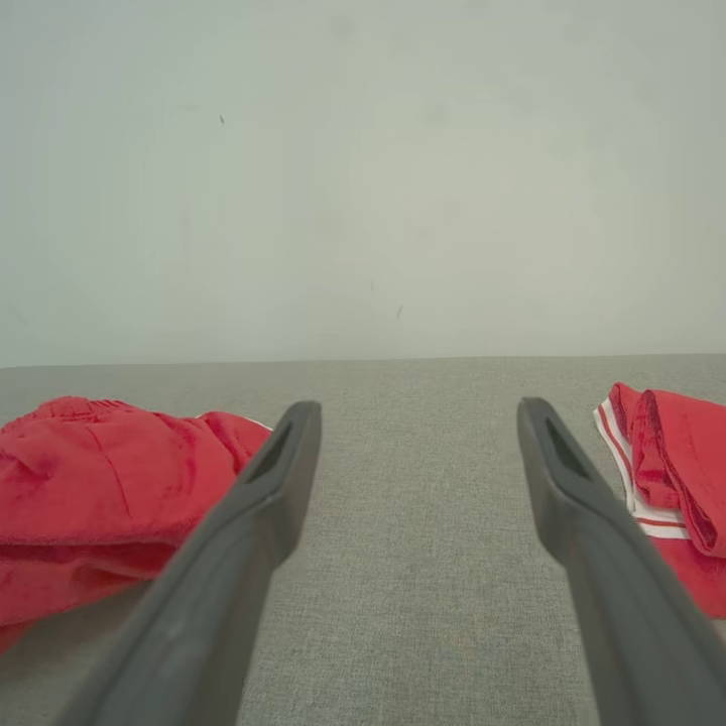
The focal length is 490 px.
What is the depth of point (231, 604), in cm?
6.7
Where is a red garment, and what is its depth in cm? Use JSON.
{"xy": [70, 502], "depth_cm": 21.7}
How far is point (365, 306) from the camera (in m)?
0.65
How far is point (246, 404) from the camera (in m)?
0.43
